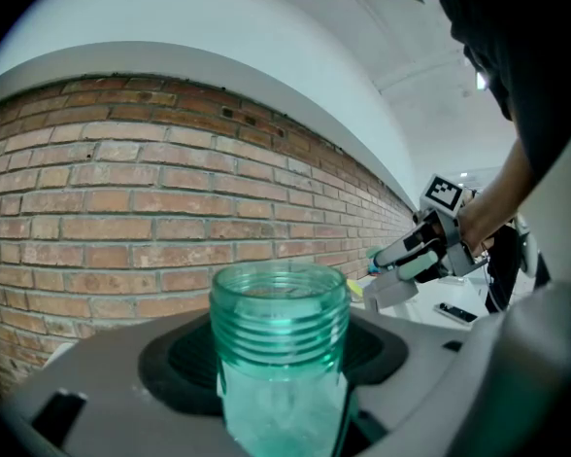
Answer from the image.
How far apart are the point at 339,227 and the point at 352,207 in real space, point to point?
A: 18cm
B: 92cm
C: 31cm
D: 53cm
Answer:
A
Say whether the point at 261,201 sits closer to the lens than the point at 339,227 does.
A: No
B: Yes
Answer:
B
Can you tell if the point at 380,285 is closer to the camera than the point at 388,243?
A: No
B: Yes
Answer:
B
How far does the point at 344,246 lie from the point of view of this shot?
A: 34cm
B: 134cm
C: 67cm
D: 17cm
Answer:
C
